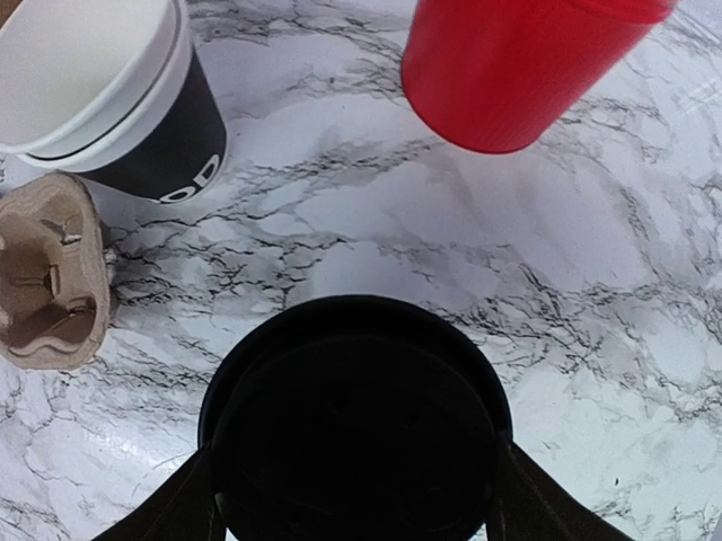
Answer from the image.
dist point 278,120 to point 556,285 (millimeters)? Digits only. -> 196
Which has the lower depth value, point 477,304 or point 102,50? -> point 102,50
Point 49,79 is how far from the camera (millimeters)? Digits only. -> 87
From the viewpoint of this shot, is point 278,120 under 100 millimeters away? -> no
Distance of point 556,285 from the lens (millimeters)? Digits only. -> 215
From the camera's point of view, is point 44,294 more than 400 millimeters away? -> no
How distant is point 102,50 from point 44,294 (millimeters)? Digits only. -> 182
